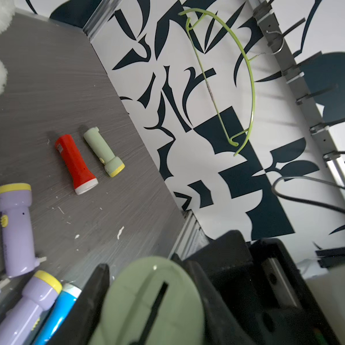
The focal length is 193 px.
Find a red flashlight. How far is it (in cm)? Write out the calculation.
Pixel: (76, 164)
Edges: (61, 136), (88, 190)
Span in pixels = √((88 − 61)² + (190 − 136)²) = 60 px
Physical span ≈ 12.0 cm
Distance = focal length × physical span / span in pixels = 193 × 12.0 / 60 = 38.6 cm
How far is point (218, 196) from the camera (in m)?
0.70
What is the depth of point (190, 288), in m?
0.07
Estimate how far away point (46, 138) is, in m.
0.41
